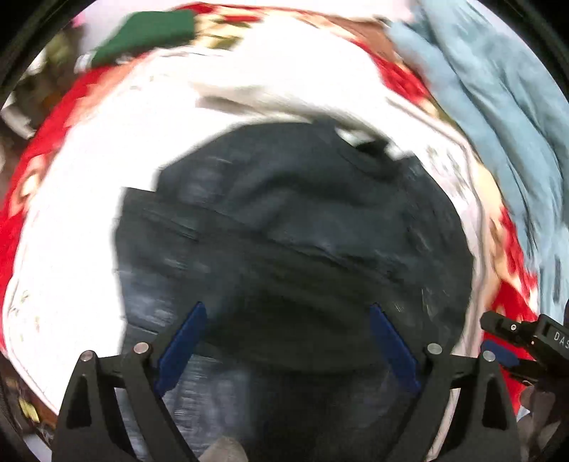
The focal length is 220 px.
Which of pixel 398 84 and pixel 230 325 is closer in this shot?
pixel 230 325

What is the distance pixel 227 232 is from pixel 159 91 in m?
0.356

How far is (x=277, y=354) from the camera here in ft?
0.663

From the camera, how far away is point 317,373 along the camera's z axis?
0.657 ft

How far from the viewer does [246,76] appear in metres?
0.249

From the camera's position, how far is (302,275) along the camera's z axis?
0.234 meters

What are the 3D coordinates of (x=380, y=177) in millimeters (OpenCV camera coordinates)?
(136, -92, 290)

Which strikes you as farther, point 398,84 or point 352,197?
point 398,84

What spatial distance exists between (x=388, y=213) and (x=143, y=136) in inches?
15.95

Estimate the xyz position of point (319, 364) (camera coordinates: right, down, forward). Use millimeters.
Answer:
(34, 132, 203)

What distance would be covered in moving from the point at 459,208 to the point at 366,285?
26.9cm

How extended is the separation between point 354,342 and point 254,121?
1.088ft

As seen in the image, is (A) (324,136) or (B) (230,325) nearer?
(B) (230,325)

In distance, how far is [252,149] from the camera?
0.261m

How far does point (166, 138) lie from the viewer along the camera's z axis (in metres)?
0.279

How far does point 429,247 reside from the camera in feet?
0.917

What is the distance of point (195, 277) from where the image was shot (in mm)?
218

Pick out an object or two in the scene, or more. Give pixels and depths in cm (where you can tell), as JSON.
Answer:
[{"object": "white quilt", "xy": [82, 213]}, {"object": "black jacket", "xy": [292, 227], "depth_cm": 25.8}]
